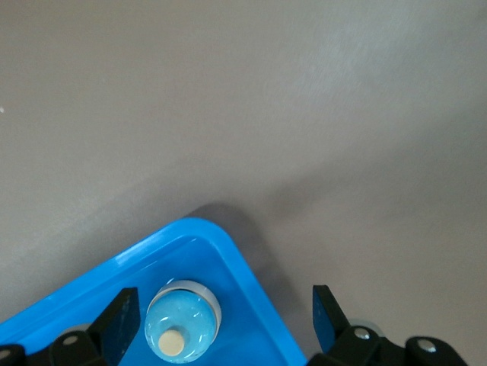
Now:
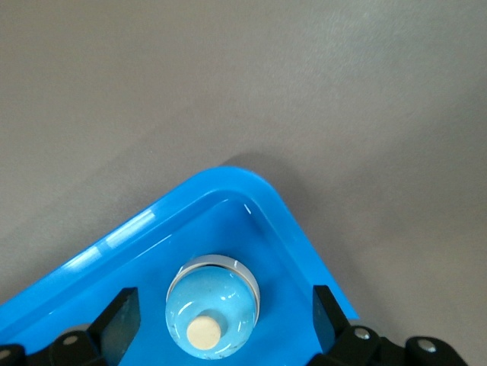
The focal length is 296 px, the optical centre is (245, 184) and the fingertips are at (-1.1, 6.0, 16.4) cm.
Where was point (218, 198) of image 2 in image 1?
[190, 238]
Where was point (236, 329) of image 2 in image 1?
[197, 340]
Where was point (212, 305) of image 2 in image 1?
[179, 322]
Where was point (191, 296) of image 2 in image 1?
[165, 313]
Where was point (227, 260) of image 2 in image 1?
[196, 285]
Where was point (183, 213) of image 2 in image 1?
[162, 249]
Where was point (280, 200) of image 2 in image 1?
[235, 248]
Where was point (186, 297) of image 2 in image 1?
[161, 314]
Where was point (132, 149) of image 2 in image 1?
[125, 194]
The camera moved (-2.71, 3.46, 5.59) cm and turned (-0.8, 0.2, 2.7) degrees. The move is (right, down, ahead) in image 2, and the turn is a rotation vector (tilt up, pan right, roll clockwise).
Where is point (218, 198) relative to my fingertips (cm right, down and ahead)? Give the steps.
Same point in image 1: (190, 238)
Lens distortion: small
With the camera's turn undone = (190, 238) rotated by (0.8, -0.2, -2.7) degrees = (192, 236)
Disparity in y = 236 - 198 = 38 px
Pixels from centre = 236 - 184 = 52 px
Depth = (focal length * move down - pixels from centre * move ahead) / disparity = (296 * 3.46 - 52 * 5.59) / 38 = (1024.16 - 290.68) / 38 = 733.48 / 38 = 19.3 cm
Right of the camera = (x - centre x) * depth / focal length = (218 - 245) * 19.3 / 296 = -1.8 cm
Down from the camera = (y - centre y) * depth / focal length = (198 - 184) * 19.3 / 296 = 0.9 cm
From the fingertips = (right, down, depth) - fingertips = (-1.8, 0.9, 19.3) - (-1.1, 6.0, 16.4) = (-0.7, -5.1, 2.9) cm
If I closed now, would that point be between the fingertips? no
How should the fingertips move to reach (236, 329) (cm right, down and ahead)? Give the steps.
Same point in image 1: (197, 340)
Lens distortion: small
With the camera's turn undone = (197, 340) rotated by (0.8, -0.2, -2.7) degrees = (204, 337)
Disparity in x = 204 - 236 = -32 px
Pixels from centre = 204 - 245 = -41 px
Depth = (focal length * move right - pixels from centre * move ahead) / disparity = (296 * (-2.71) - (-41) * 5.59) / (-32) = (-802.16 - (-229.19)) / (-32) = -572.97 / (-32) = 17.9 cm
Right of the camera = (x - centre x) * depth / focal length = (236 - 245) * 17.9 / 296 = -0.5 cm
Down from the camera = (y - centre y) * depth / focal length = (329 - 184) * 17.9 / 296 = 8.8 cm
From the fingertips = (right, down, depth) - fingertips = (-0.5, 8.8, 17.9) - (-1.1, 6.0, 16.4) = (0.6, 2.8, 1.5) cm
If I closed now, would that point be between the fingertips? no
